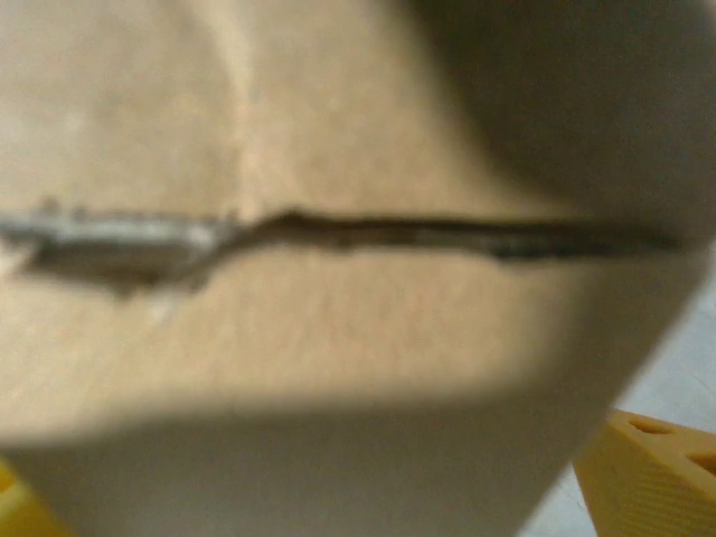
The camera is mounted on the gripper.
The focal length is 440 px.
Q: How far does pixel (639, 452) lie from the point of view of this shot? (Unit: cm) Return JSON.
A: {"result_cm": 7.0}
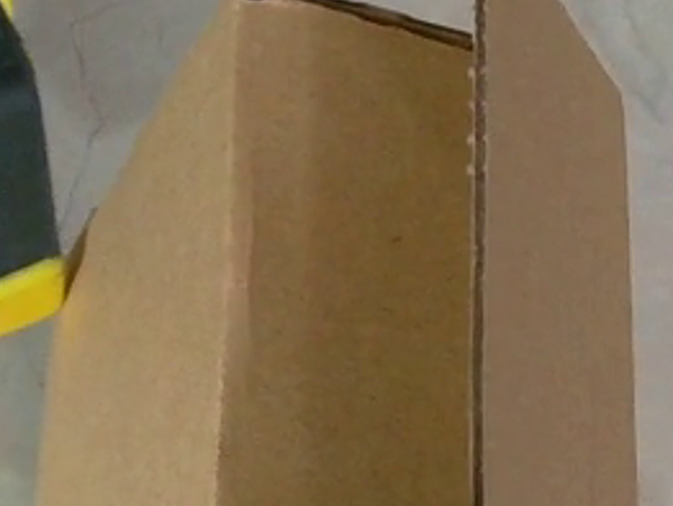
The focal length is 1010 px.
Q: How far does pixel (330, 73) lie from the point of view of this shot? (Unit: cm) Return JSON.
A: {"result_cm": 11.9}
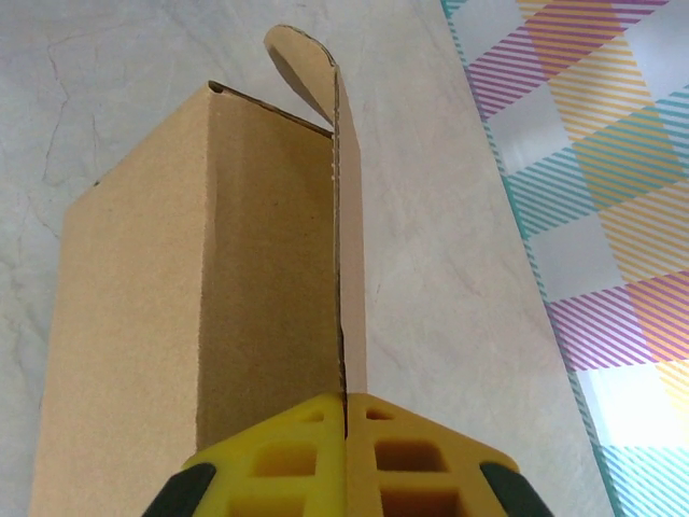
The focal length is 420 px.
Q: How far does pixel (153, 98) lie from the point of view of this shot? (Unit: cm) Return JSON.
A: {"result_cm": 29.4}
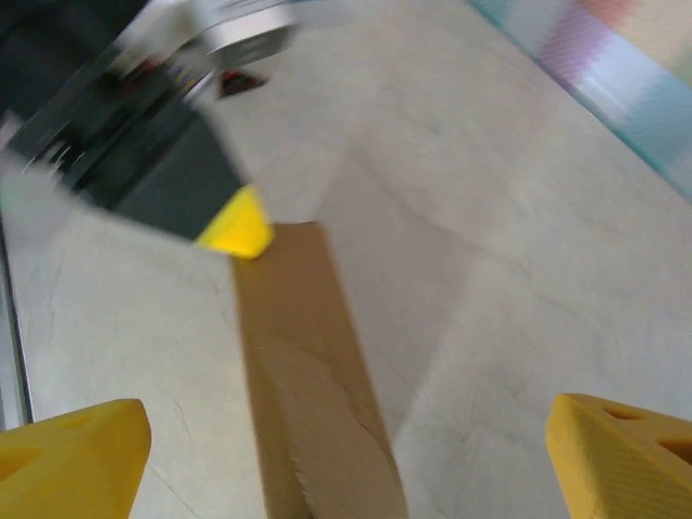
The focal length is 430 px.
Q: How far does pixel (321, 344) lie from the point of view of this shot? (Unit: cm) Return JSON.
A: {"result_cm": 19.3}
